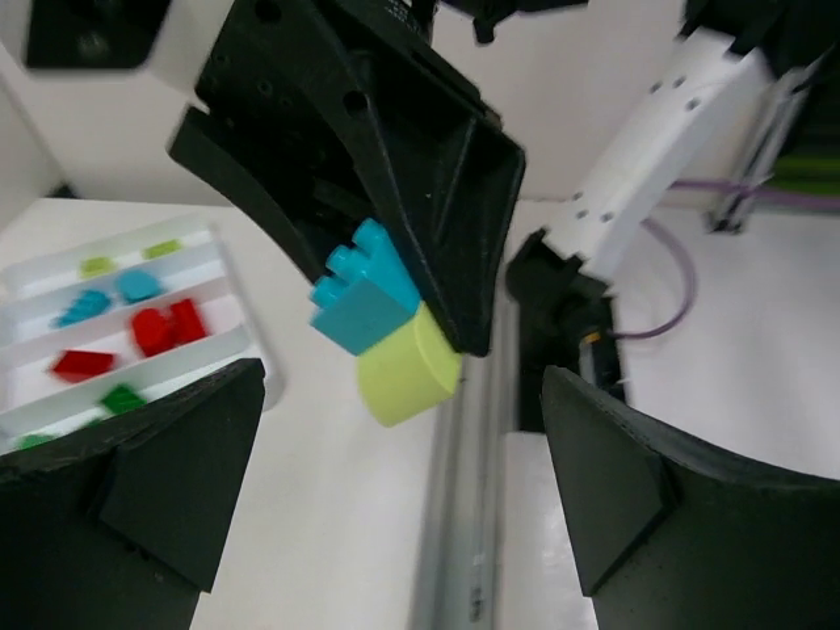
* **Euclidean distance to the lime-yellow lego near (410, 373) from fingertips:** 5 mm
